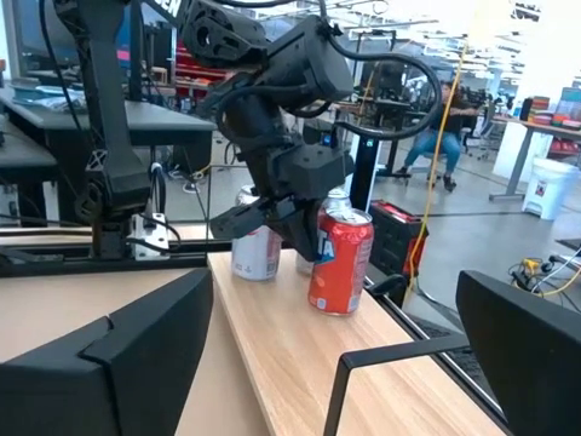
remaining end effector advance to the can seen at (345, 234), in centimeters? Close to 32.4 cm.
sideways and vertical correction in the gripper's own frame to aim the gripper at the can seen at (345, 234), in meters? Shift 0.040 m to the right and 0.120 m down.
